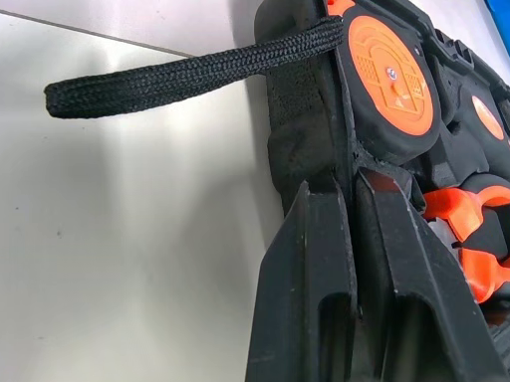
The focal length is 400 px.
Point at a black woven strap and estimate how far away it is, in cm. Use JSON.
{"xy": [173, 79], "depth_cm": 7.7}
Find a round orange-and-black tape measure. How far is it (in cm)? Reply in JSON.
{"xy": [390, 79], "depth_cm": 13.0}
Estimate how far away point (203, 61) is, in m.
0.082
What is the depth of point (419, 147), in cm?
12.9
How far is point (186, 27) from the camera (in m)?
0.117
